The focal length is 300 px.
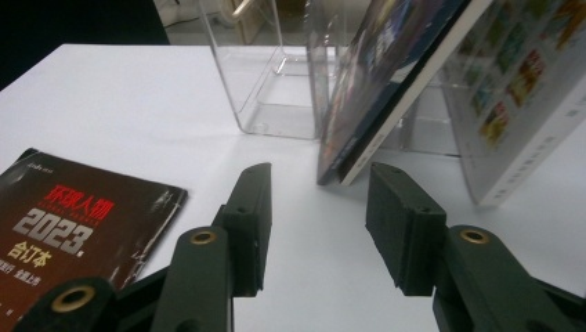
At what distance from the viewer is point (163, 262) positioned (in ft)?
0.743

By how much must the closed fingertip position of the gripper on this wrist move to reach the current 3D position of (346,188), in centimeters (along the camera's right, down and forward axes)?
(3.5, 1.2, 13.5)

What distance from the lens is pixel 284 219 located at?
0.777ft

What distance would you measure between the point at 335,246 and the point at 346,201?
40 mm

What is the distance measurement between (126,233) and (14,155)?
20.7 cm

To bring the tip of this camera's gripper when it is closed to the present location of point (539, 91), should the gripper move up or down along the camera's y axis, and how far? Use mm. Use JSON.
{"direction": "up", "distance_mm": 47}

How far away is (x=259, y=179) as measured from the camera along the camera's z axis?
9.0cm

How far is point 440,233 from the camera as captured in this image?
0.231 feet

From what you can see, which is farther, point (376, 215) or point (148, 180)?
point (148, 180)

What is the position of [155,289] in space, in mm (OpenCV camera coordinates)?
(-29, 26, 64)

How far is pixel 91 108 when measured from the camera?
37.0cm

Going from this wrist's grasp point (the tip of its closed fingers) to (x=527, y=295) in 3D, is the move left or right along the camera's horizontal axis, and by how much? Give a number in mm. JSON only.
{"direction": "right", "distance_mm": 31}

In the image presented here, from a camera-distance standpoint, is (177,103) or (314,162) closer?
(314,162)

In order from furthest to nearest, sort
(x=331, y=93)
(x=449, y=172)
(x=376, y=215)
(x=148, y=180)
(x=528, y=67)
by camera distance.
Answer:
(x=331, y=93)
(x=148, y=180)
(x=449, y=172)
(x=528, y=67)
(x=376, y=215)

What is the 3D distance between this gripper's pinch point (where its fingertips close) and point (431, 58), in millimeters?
87

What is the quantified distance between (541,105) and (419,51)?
7.7 cm

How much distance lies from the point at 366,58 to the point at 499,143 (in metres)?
0.106

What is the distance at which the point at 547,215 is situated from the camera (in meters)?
0.211

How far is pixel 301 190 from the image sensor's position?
0.252 metres

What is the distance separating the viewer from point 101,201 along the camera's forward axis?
269mm

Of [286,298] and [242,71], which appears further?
[242,71]

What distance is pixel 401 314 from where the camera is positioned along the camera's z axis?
0.602 ft

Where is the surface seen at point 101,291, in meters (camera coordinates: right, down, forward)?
(-0.035, 0.023, 0.055)

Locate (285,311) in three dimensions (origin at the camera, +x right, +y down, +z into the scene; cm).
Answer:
(-0.5, 9.4, 19.3)

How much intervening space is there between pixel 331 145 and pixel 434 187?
89 mm

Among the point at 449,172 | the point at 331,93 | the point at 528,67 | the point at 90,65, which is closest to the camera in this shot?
the point at 528,67

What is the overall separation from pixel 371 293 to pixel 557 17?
185mm
